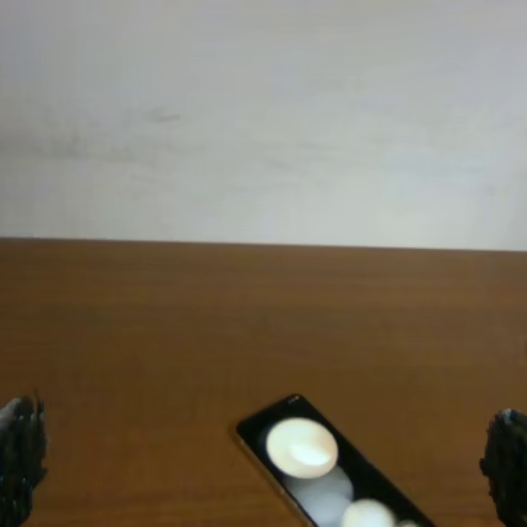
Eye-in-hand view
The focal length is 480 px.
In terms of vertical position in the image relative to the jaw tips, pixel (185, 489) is further down.
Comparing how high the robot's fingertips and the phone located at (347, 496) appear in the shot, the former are higher.
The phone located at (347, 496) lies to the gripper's right.
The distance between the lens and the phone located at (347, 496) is 34.5 cm.
